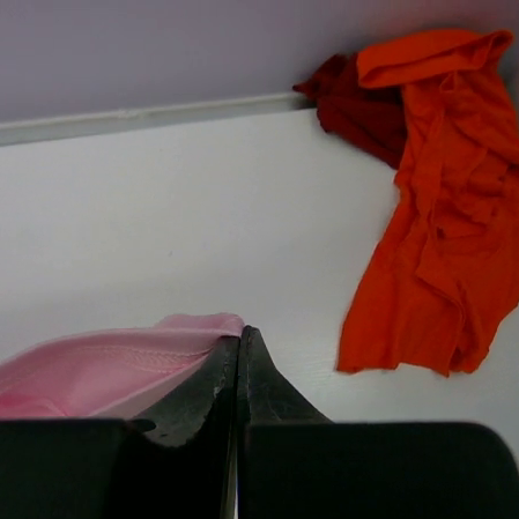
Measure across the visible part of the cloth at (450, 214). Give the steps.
Actual span ≈ 43.0 cm
Opposite edges: (440, 373), (462, 30)
Span in pixels = √((462 - 440)² + (373 - 30)²) = 344 px
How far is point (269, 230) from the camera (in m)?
0.597
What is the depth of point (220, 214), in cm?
60.0
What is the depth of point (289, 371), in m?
0.541
